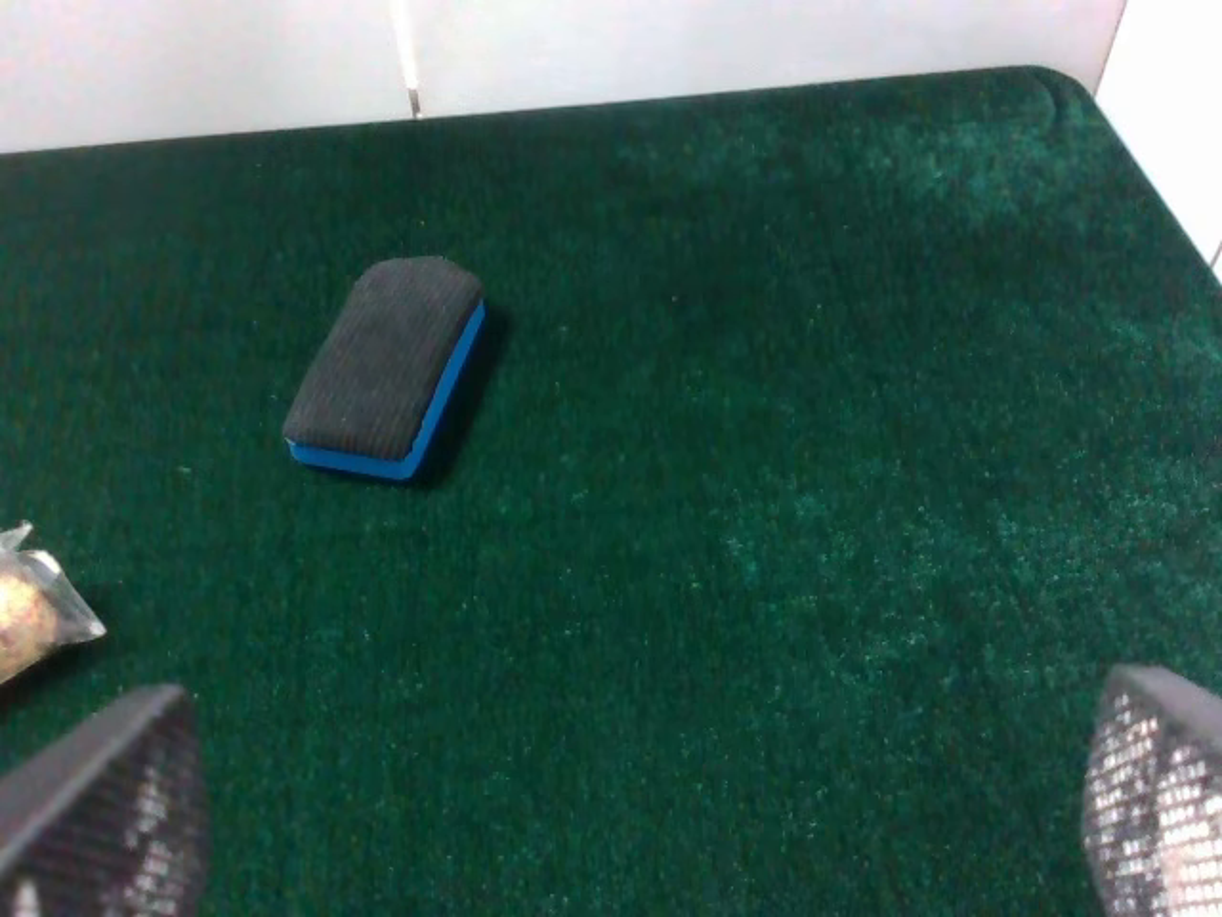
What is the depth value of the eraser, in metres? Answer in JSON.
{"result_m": 0.484}

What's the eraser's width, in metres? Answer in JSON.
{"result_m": 0.058}

